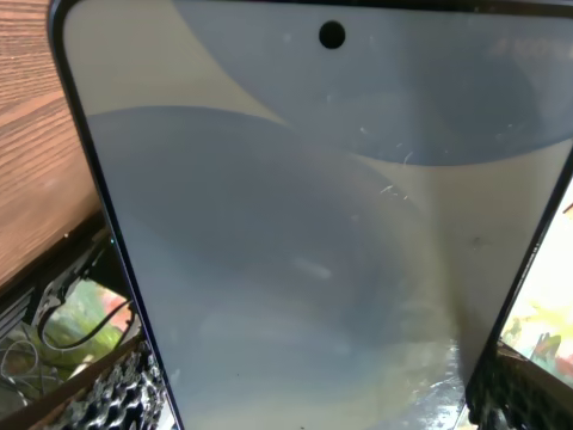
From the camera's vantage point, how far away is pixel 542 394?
62 mm

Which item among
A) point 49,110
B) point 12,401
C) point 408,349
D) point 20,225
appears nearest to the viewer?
point 408,349

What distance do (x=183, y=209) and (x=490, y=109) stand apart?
0.176 feet

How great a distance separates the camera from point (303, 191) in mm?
67

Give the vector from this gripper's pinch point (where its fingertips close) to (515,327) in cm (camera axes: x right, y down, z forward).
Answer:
(69.9, 31.6, 103.9)

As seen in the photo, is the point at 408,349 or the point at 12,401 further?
the point at 12,401

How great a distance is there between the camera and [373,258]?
73 mm

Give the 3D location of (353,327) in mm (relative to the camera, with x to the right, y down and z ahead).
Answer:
(15, 24, 83)

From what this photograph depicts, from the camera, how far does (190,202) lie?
0.233ft

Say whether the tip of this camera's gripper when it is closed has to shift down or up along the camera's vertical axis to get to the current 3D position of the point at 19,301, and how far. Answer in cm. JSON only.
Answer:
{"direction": "down", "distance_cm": 4.5}

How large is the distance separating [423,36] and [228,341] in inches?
2.82

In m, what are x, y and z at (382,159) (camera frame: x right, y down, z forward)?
(0.016, -0.009, 0.062)

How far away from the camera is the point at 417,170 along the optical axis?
62mm

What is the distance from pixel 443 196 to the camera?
6.4 centimetres

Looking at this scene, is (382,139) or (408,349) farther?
(408,349)

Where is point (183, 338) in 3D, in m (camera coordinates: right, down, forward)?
(-0.023, 0.028, 0.089)

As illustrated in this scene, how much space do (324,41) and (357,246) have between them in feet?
0.119

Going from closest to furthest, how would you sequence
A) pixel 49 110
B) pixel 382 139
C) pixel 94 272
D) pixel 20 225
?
pixel 382 139
pixel 49 110
pixel 20 225
pixel 94 272

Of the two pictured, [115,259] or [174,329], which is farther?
[115,259]

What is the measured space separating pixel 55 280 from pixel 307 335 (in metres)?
0.398

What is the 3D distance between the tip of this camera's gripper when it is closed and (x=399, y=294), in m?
0.030

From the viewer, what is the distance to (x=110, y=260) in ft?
1.487

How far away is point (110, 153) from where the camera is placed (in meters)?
0.067

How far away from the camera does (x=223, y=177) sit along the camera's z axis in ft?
0.222

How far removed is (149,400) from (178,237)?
4.1cm

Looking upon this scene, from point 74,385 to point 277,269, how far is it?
4.0 cm

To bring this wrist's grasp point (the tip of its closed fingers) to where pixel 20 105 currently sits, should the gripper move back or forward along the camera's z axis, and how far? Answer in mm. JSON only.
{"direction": "forward", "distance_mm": 145}
